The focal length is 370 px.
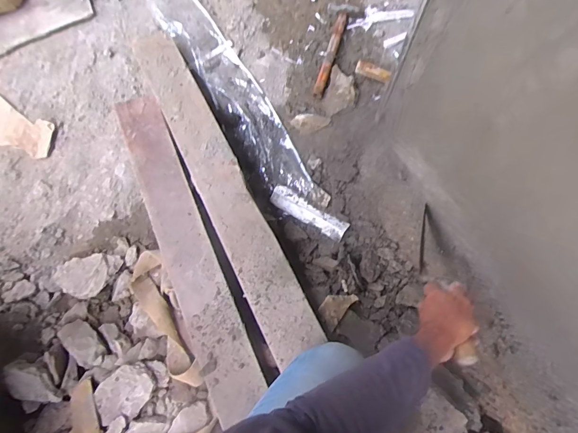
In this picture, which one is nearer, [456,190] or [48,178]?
[456,190]

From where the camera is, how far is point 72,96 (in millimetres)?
1137

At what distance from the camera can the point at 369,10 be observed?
103.5 centimetres

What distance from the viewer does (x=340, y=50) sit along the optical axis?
3.338 feet

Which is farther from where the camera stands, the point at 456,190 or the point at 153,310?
the point at 153,310

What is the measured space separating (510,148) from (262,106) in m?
0.723

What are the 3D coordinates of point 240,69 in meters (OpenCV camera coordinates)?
(-0.139, -0.420, 1.067)

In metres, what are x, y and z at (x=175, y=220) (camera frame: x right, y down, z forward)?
(-0.266, 0.008, 0.876)

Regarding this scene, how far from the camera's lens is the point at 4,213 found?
1.076 m

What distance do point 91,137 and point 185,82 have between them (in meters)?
0.338

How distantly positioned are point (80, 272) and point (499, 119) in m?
0.968

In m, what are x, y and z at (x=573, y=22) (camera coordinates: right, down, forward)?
(0.232, -0.158, 0.305)

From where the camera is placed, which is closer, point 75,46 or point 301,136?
point 301,136

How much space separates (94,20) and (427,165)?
1.109 meters

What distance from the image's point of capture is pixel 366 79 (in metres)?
0.997

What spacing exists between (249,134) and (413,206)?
488 mm

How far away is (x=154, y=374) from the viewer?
83.4cm

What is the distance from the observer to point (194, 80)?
39.21 inches

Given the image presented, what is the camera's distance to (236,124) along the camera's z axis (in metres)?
1.038

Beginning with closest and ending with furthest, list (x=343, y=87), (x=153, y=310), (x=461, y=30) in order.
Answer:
(x=461, y=30) → (x=153, y=310) → (x=343, y=87)

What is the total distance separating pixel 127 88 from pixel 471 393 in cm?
120.0

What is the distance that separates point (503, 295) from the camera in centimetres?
58.7

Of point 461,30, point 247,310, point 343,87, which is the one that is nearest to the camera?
point 461,30
